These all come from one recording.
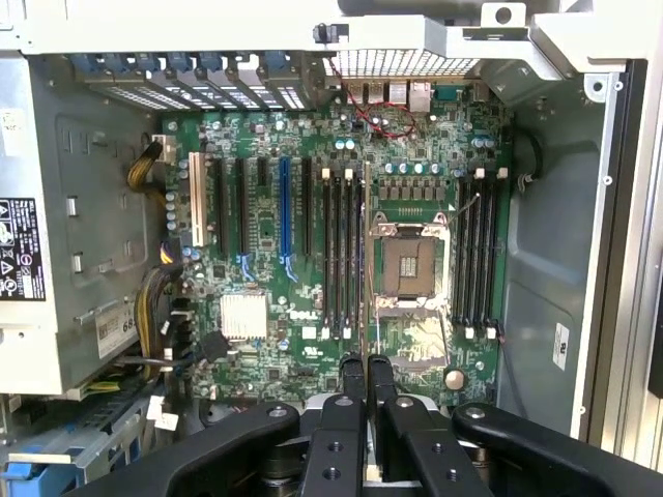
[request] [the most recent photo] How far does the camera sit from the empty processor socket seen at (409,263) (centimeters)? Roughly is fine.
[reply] 39
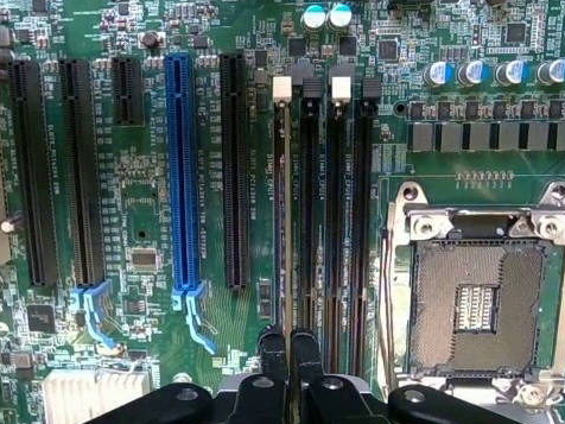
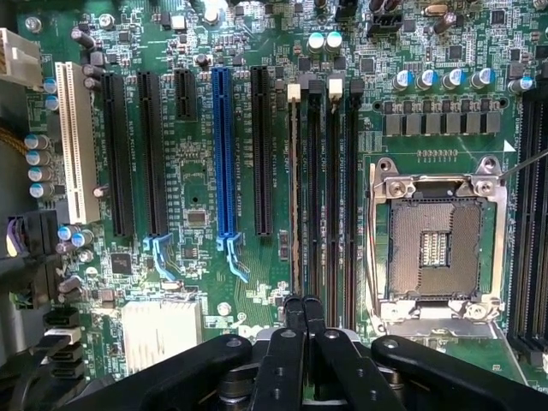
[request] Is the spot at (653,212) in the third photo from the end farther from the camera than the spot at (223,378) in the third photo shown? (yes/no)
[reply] yes
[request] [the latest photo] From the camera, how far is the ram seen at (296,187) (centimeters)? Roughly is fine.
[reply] 19
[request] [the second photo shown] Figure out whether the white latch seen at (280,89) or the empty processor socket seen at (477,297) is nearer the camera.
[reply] white latch
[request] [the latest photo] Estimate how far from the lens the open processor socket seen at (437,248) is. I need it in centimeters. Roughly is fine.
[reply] 19
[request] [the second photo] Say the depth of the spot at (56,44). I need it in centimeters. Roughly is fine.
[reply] 17
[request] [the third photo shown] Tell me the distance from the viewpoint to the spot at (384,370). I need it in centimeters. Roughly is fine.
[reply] 10
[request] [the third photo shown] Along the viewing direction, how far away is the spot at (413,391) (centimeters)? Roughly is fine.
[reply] 9
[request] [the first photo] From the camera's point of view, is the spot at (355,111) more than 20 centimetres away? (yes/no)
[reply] yes
